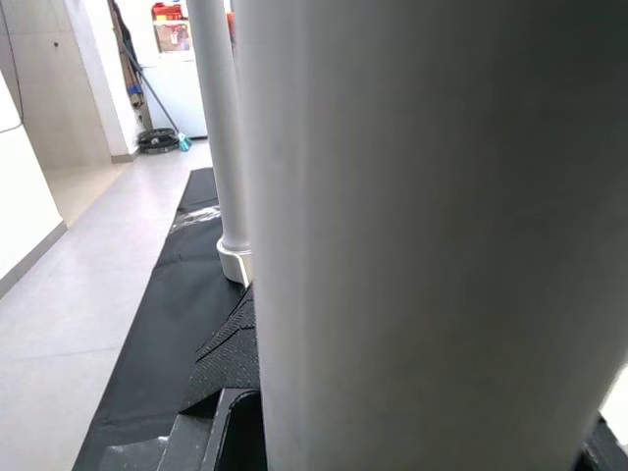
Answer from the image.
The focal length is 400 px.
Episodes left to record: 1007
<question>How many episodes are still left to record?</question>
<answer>There are 1007 episodes left to record.</answer>
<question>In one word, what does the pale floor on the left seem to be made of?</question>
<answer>Tile</answer>
<question>How far back from the lens is the spot at pixel [425, 220] (m)?</question>
<answer>About 0.047 m</answer>
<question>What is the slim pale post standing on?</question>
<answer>A black mat</answer>
<question>So which is further, the leg at [433, 236] or the spot at pixel [166, 291]?</question>
<answer>The spot at pixel [166, 291]</answer>
<question>Work out how far the spot at pixel [367, 167] is from the camera's viewpoint. Give it in m.</question>
<answer>About 0.048 m</answer>
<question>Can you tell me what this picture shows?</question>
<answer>A large grey surface fills much of a close-up indoor view, with a slimmer pale post, a black mat and a light tiled floor beyond it.</answer>
